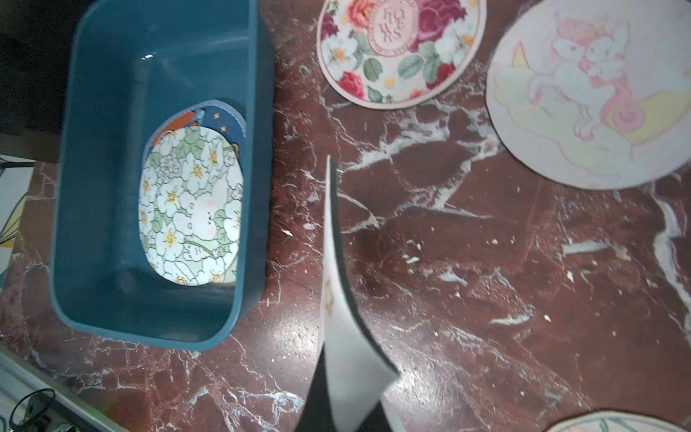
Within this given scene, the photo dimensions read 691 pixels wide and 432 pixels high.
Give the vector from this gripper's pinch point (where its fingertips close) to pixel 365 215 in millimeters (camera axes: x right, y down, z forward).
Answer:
(28, -47, 169)

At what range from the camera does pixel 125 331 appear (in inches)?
9.53

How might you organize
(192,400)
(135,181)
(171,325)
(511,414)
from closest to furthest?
(511,414), (171,325), (192,400), (135,181)

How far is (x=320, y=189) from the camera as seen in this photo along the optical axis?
0.279 metres

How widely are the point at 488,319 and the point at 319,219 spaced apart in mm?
191

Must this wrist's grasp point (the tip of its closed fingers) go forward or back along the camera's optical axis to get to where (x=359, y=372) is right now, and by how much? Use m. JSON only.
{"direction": "back", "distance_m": 0.035}

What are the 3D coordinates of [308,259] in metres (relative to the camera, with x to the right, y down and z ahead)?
(-0.035, 0.049, 0.275)

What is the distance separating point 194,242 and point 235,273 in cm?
6.2

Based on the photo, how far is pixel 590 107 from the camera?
221 millimetres

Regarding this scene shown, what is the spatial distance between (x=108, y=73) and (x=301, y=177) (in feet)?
0.940

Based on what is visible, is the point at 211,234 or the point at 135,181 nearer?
the point at 211,234

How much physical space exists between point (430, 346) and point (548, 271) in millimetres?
126

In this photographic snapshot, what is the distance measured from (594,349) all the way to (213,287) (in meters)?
0.388

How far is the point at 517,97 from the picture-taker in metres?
0.235

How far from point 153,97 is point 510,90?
17.36 inches

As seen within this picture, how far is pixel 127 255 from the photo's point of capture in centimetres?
32.8

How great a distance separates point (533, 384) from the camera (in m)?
0.218

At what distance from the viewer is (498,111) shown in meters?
0.238

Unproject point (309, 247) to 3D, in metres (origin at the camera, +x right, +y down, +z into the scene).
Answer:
(-0.033, 0.037, 0.276)

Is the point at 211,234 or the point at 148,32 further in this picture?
the point at 148,32

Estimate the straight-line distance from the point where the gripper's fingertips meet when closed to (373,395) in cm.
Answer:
3.9

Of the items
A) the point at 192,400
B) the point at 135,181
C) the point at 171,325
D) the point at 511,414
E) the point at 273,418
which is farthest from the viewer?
the point at 135,181

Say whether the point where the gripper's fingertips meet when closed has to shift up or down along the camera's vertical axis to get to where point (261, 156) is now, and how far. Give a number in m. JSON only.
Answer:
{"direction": "up", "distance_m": 0.103}

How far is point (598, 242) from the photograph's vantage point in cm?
21.3

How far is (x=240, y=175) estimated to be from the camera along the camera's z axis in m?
0.261

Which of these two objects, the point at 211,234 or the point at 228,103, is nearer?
the point at 211,234

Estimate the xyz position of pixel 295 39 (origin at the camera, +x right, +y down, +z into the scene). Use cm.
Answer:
(-5.4, -19.8, 29.9)
